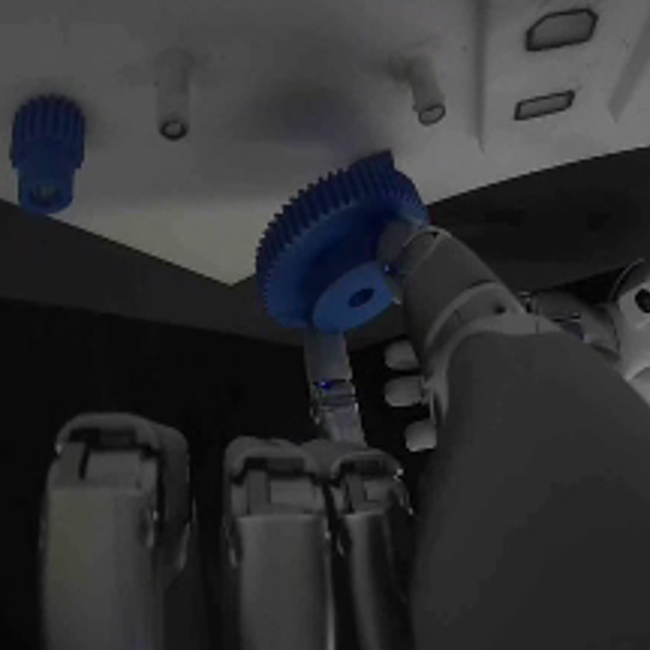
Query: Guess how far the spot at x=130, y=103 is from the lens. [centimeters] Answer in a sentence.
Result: The spot at x=130, y=103 lies at roughly 11.3cm from the camera.
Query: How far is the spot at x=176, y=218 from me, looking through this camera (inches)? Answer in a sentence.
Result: The spot at x=176, y=218 is at a depth of 7.1in.
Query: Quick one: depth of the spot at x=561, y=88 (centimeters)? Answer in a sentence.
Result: The distance from the camera to the spot at x=561, y=88 is 12.8cm.
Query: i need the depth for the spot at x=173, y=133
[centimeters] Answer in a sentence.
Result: The spot at x=173, y=133 sits 10.3cm from the camera.
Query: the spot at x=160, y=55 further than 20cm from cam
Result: no
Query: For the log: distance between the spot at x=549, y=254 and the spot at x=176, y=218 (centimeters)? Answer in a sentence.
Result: Taking depth into account, the spot at x=549, y=254 and the spot at x=176, y=218 are 36.9cm apart.
